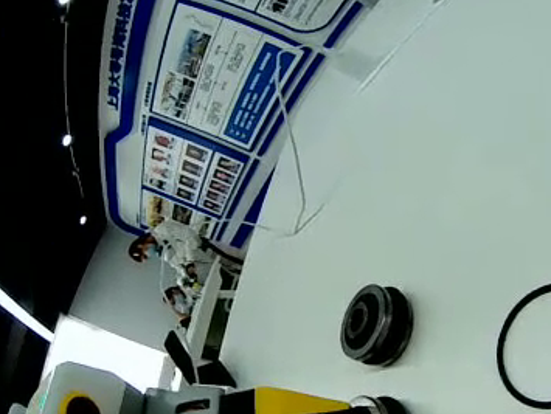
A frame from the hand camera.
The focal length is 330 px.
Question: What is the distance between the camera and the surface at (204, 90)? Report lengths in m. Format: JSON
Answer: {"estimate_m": 2.580}

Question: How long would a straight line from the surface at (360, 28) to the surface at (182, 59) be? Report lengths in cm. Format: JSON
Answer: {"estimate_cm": 192.6}

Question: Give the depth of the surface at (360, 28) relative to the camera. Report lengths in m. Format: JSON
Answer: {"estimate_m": 0.858}

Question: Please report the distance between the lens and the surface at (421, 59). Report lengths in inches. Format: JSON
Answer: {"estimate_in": 11.7}

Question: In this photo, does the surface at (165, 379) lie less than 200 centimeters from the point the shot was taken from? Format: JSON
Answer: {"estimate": false}

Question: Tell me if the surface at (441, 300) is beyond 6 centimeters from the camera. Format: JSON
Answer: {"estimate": true}

